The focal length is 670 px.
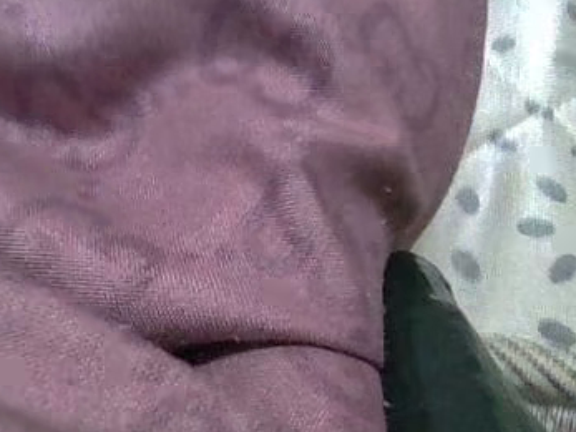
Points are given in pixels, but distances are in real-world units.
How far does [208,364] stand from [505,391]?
0.092 ft

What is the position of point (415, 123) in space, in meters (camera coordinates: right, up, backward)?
(0.016, 0.011, -0.086)

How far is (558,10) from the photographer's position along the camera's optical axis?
17.5 centimetres

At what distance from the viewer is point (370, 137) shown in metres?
0.076

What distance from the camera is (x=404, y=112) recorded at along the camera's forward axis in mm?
83

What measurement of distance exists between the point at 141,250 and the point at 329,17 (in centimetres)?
3.3

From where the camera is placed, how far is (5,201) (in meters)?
0.067

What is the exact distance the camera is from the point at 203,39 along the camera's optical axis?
77 mm

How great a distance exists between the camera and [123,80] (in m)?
0.076

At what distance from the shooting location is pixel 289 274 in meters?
0.065

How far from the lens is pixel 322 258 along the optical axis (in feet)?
0.219

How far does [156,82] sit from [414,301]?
0.037 m

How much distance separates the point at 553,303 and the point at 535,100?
54 mm

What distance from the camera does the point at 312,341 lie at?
0.062 m

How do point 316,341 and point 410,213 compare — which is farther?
point 410,213

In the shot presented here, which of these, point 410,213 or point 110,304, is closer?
point 110,304

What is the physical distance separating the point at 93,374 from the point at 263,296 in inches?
0.66

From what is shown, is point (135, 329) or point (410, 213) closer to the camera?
point (135, 329)

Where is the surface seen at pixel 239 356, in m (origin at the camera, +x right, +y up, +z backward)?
(-0.004, -0.013, -0.062)

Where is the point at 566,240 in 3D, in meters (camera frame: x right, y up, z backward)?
(0.055, -0.005, -0.135)

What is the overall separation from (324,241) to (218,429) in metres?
0.021
